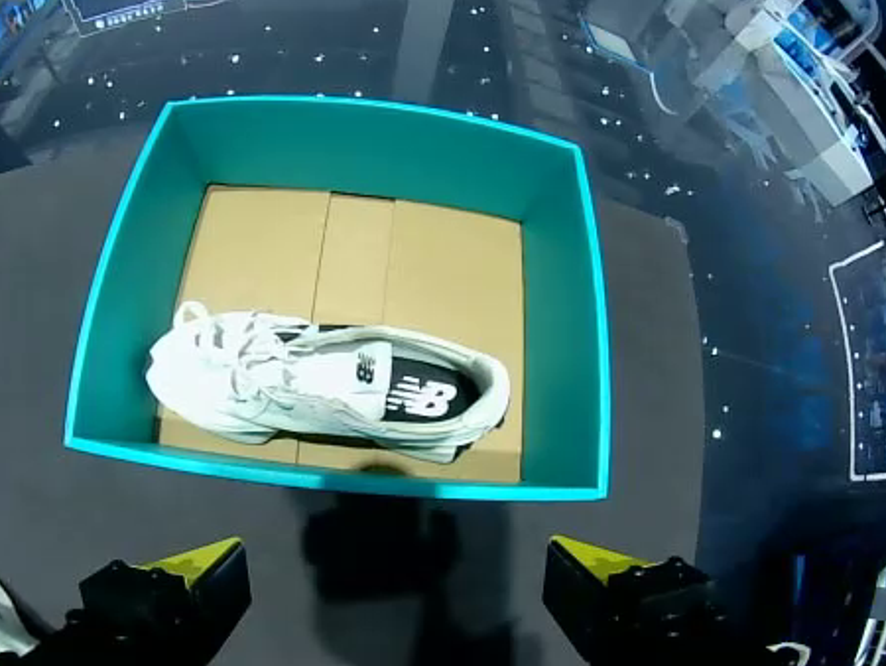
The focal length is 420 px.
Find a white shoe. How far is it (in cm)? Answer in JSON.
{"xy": [319, 387], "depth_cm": 27.9}
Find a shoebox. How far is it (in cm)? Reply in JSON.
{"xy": [349, 113], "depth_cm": 28.8}
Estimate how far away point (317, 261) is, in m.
0.391
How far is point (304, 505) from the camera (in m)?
0.363
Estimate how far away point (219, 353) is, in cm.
28.7
